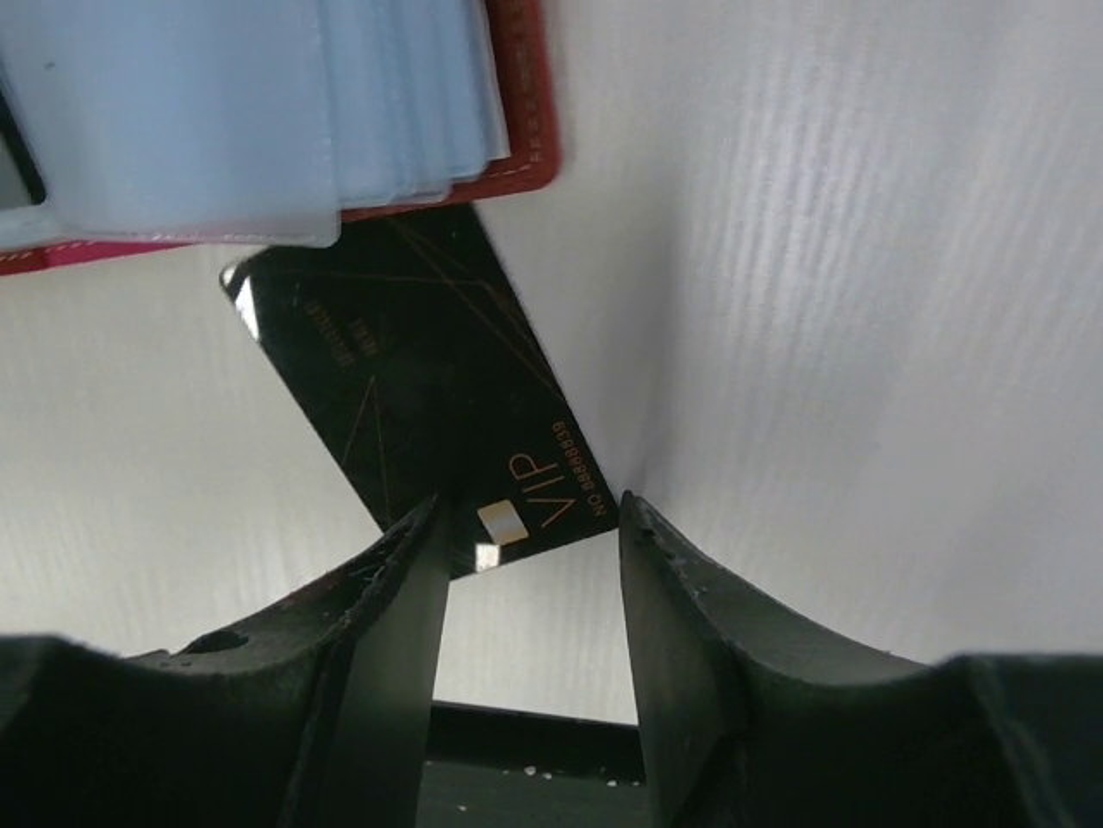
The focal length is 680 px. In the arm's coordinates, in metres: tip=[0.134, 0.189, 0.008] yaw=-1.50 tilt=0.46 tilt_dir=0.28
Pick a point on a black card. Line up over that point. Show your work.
Black card: pixel (397, 332)
Spot straight below the gripper: (536, 504)
Gap right in the picture ≈ -0.028 m
Gap up in the picture ≈ 0.040 m
Picture right, in the arm's axes = (cos(yaw), sin(yaw)) = (cos(-1.50), sin(-1.50)) = (0.071, -0.997)
Picture up, in the arm's axes = (-sin(yaw), cos(yaw)) = (0.997, 0.071)
Move = gap right × picture right + gap up × picture up = -0.028 × (0.071, -0.997) + 0.040 × (0.997, 0.071) = (0.038, 0.031) m
New position = tip + move = (0.134, 0.189) + (0.038, 0.031) = (0.172, 0.220) m
Distance to move = √(0.038² + 0.031²) = 0.049 m
Lined up before moving (within 0.02 m)? 0.049 ≥ 0.02, so no
